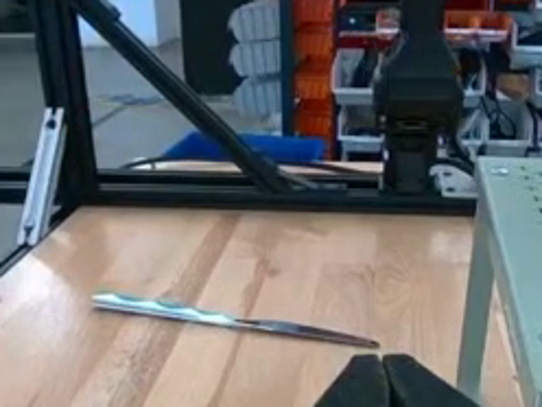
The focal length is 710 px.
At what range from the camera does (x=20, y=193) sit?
31.41 inches

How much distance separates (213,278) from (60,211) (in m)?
0.245

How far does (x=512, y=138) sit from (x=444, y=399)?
2.387m

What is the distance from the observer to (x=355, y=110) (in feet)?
7.713

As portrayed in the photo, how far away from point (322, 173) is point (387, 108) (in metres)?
0.142

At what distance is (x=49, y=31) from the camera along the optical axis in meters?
0.719

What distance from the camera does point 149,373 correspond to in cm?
47.2

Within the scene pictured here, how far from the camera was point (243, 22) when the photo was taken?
275.0 centimetres

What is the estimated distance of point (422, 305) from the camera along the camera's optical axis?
0.550 m

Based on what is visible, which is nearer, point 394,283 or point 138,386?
point 138,386

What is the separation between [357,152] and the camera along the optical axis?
2.391 meters

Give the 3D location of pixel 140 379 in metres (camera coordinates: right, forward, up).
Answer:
(-0.086, 0.467, -0.117)

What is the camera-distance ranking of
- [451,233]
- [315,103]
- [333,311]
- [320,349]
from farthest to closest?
1. [315,103]
2. [451,233]
3. [333,311]
4. [320,349]

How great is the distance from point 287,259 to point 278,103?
2225mm

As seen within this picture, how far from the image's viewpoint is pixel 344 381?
0.093 m

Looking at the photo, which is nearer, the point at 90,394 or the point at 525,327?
the point at 525,327

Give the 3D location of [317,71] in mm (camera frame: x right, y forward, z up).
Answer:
(180, 2704, 489)

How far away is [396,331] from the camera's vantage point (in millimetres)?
515

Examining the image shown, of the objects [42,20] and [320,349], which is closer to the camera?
[320,349]

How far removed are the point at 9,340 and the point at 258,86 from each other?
2.376 meters

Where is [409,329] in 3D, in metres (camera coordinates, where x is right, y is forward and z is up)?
(0.104, 0.517, -0.094)

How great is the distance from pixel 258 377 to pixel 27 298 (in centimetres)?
22.8

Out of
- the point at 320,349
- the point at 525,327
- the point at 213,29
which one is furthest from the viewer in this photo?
the point at 213,29
